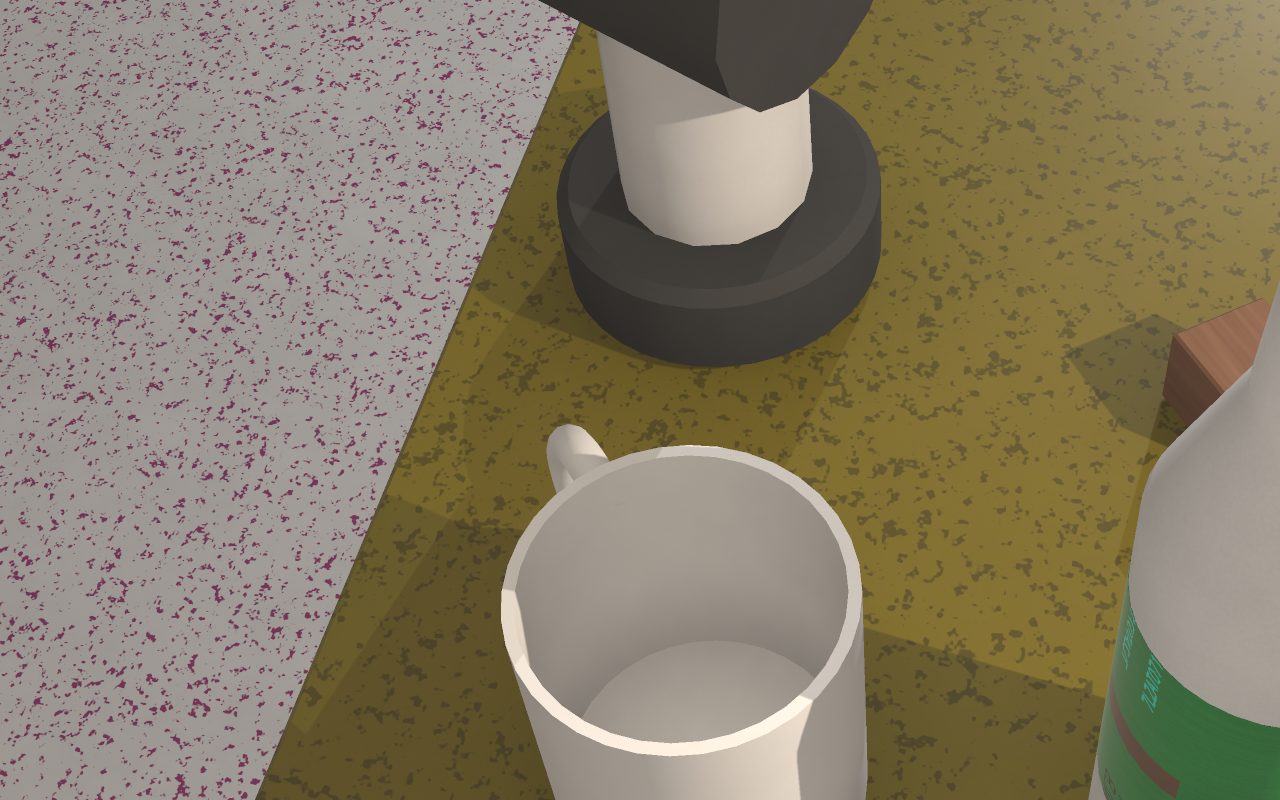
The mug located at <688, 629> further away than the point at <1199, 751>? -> yes
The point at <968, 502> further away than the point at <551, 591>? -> yes
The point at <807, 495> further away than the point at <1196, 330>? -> no
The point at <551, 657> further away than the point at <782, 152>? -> no
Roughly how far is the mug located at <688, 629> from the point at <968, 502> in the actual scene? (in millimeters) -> 90 mm
